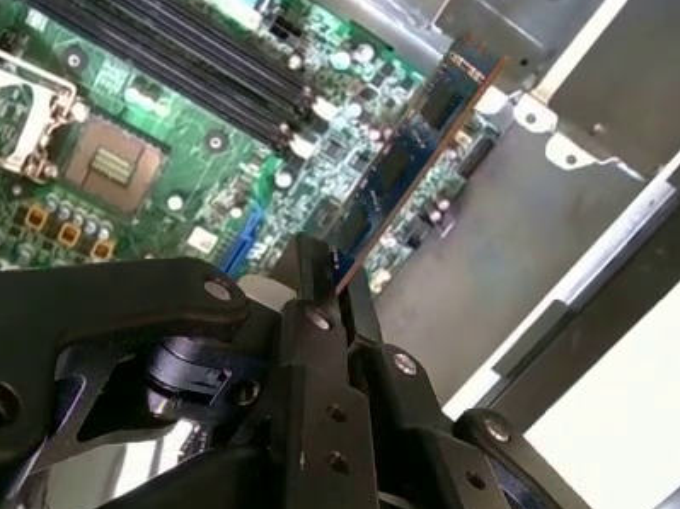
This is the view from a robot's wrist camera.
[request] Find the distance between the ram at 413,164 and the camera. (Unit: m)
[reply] 0.138 metres.
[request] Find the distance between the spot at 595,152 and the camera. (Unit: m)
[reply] 0.204 metres.
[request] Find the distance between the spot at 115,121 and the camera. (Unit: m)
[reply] 0.325 metres.
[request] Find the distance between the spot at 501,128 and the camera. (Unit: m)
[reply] 0.346 metres.
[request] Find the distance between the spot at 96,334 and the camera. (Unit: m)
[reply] 0.084 metres.
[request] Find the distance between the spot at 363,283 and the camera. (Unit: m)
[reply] 0.145 metres.
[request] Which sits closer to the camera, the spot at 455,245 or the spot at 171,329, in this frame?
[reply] The spot at 171,329.
